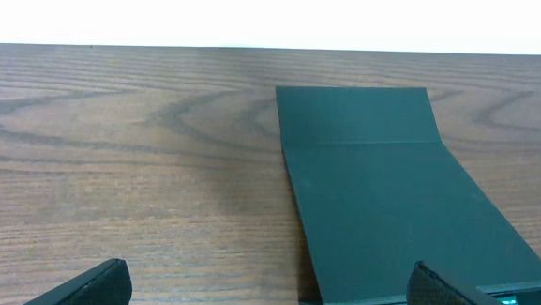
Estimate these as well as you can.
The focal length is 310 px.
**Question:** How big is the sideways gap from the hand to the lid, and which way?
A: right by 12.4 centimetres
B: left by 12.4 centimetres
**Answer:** A

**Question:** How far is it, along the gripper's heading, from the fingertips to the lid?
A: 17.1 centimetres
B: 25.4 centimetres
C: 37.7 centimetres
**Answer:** A

